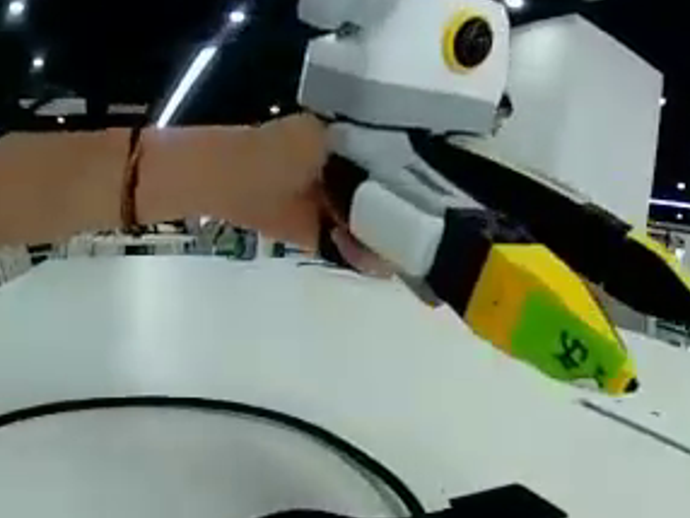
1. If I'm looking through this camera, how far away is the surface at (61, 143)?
0.239 meters
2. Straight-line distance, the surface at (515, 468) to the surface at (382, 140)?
0.169 meters
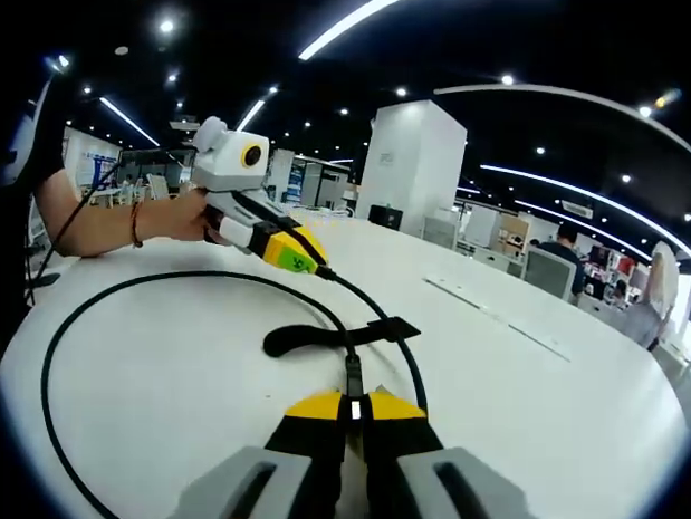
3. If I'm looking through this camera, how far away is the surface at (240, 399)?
0.099 meters
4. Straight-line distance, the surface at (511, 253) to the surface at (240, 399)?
2.986 meters
